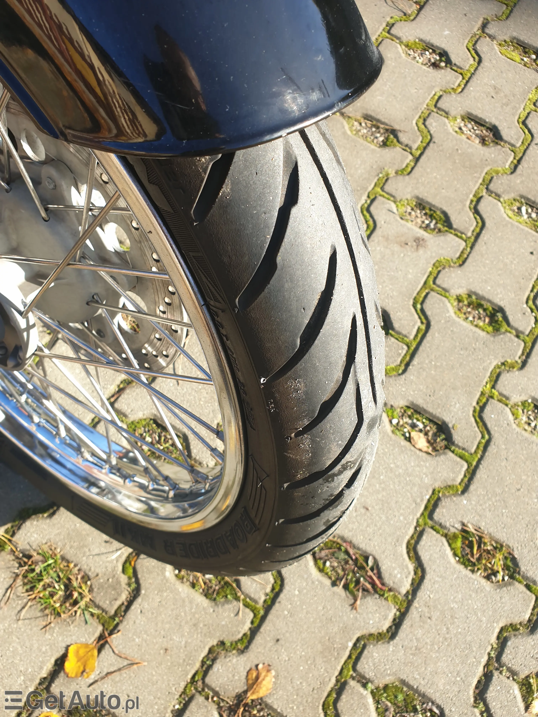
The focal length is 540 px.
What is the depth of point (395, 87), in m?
0.931
